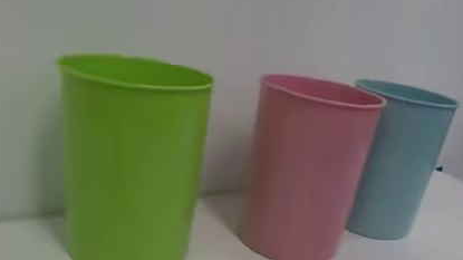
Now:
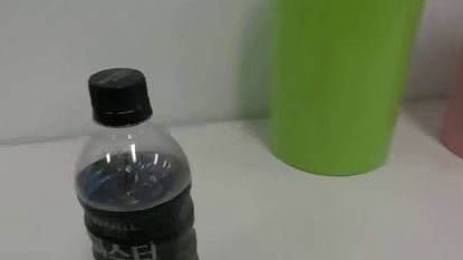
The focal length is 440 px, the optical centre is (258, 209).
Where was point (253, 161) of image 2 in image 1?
out of view
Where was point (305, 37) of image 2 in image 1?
[93, 148]
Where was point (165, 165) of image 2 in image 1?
out of view
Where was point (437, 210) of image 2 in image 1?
out of view
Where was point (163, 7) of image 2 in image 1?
out of view
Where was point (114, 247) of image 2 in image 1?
out of view
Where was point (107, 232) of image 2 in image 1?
out of view
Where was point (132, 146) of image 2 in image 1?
out of view
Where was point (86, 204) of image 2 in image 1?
out of view
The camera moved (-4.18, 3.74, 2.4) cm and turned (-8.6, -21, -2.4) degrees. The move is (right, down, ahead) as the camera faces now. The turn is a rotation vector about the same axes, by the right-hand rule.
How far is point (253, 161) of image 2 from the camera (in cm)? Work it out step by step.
Match in image 1: out of view, so can't triangulate
Estimated depth ~ 53.4 cm
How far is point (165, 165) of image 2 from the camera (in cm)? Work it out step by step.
Match in image 1: out of view, so can't triangulate
Estimated depth ~ 24.9 cm
